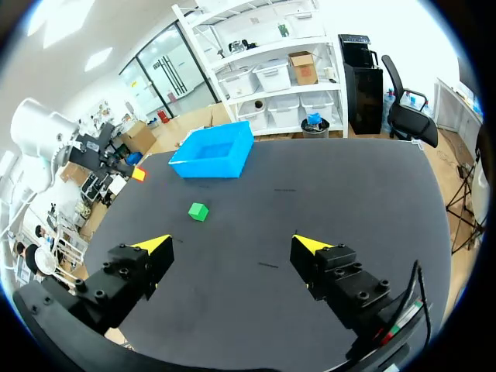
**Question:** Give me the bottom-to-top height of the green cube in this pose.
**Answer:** 1.1 inches

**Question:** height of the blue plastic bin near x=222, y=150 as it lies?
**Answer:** 2.8 inches

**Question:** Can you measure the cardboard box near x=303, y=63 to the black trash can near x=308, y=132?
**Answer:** 22.4 inches

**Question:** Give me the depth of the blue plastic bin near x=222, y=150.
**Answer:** 20.9 inches

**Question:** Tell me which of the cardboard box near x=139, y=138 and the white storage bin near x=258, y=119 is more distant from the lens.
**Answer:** the cardboard box

